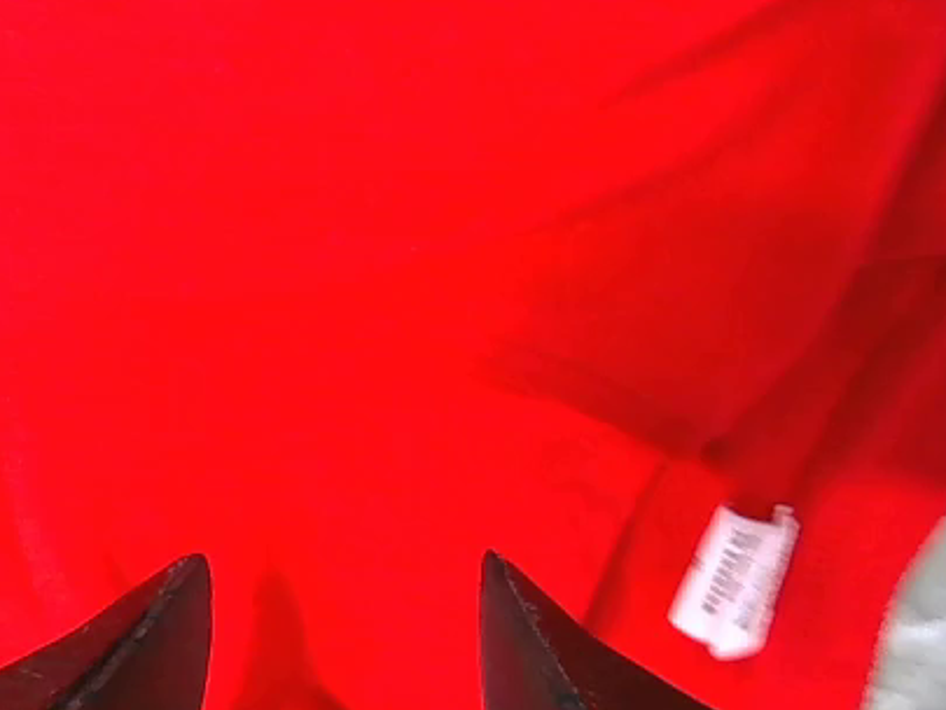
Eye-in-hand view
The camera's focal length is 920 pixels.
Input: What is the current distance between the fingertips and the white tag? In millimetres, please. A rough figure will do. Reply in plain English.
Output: roughly 80 millimetres
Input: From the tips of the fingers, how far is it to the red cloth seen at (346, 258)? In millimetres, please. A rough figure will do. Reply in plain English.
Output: 62 millimetres, roughly.
